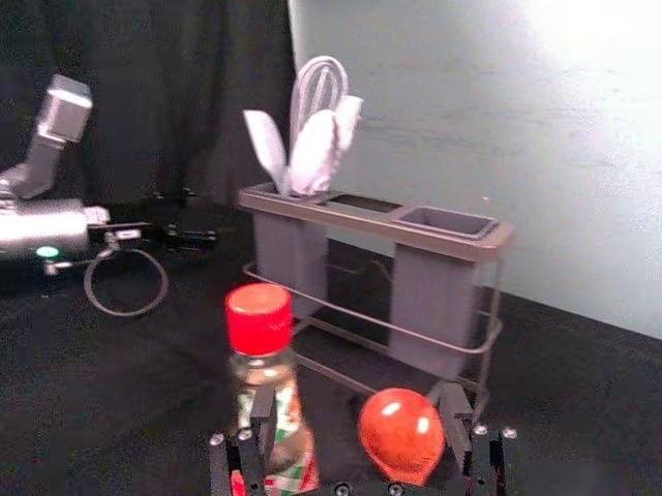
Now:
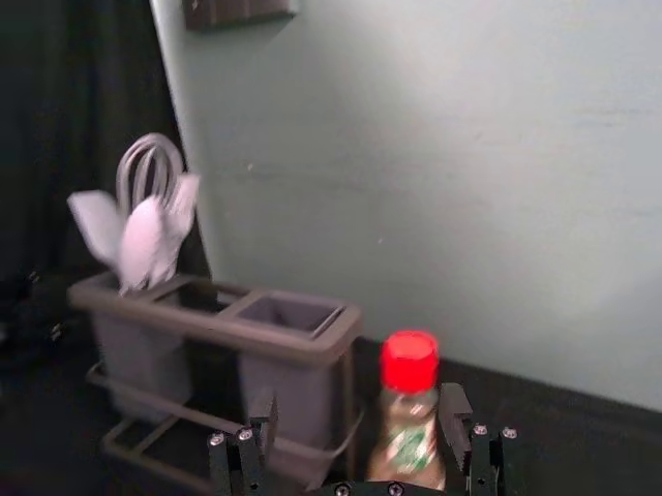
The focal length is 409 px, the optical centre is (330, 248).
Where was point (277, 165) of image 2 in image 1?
[387, 117]
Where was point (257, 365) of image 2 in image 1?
[413, 264]
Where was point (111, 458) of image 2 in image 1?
hidden
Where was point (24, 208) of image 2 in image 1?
[160, 142]
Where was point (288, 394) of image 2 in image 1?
[440, 292]
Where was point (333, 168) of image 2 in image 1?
[445, 122]
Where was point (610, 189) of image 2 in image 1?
out of view
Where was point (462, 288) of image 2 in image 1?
[570, 254]
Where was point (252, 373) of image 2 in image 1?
[407, 272]
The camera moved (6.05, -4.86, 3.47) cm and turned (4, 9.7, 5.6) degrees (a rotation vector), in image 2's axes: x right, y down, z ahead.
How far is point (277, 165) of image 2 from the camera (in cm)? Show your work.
Match in image 1: (387, 117)
Lens distortion: small
Without the rotation = (387, 117) rotated by (-4, -9.7, -5.6) degrees = (306, 147)
Disparity in x = 306 - 277 = 29 px
Pixels from centre = 306 - 330 = -24 px
Depth = (focal length · move right - pixels from centre · move ahead) / disparity = (409 · 6.05 - (-24) · 3.47) / 29 = (2474.45 - (-83.28)) / 29 = 2557.73 / 29 = 88.2 cm
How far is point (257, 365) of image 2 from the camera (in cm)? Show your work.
Match in image 1: (413, 264)
Lens distortion: small
Without the rotation = (413, 264) rotated by (-4, -9.7, -5.6) degrees = (345, 287)
Disparity in x = 345 - 257 = 88 px
Pixels from centre = 345 - 330 = 15 px
Depth = (focal length · move right - pixels from centre · move ahead) / disparity = (409 · 6.05 - 15 · 3.47) / 88 = (2474.45 - 52.05) / 88 = 2422.4 / 88 = 27.5 cm
